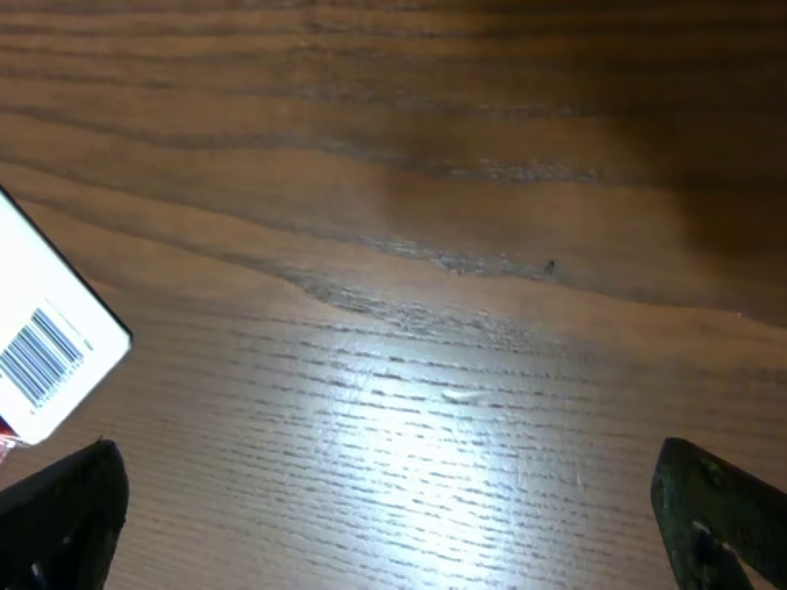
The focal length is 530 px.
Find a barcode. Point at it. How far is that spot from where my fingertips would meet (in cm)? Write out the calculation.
Where the fingertips would meet: at (379, 487), depth: about 9.5 cm
Barcode: at (41, 359), depth: about 19.7 cm
Forward = object depth - fingertip depth = 19.7 - 9.5 = 10.2 cm
Right of the fingertips: about -12.6 cm
Down from the fingertips: about -1.0 cm
Distance = sqrt(forward^2 + right^2 + down^2) = sqrt(10.2^2 + (-12.6)^2 + (-1.0)^2) = 16.2 cm
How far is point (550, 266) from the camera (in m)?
0.14
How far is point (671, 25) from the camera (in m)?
0.12
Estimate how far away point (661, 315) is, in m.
0.14
